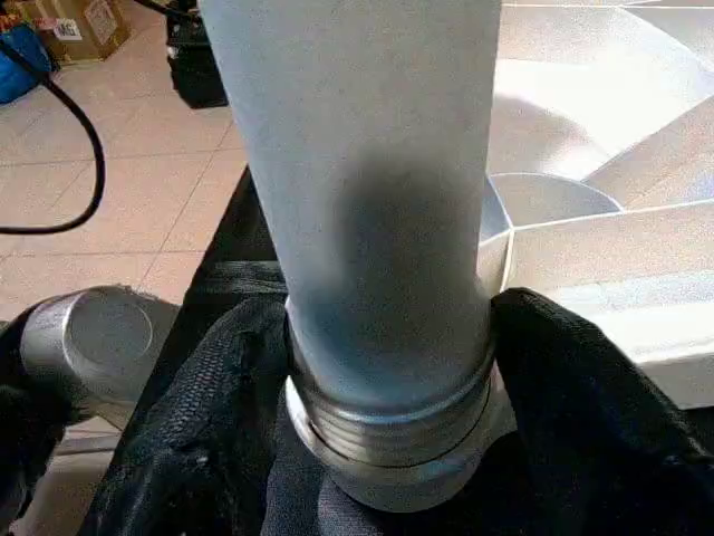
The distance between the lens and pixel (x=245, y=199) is 9 inches.
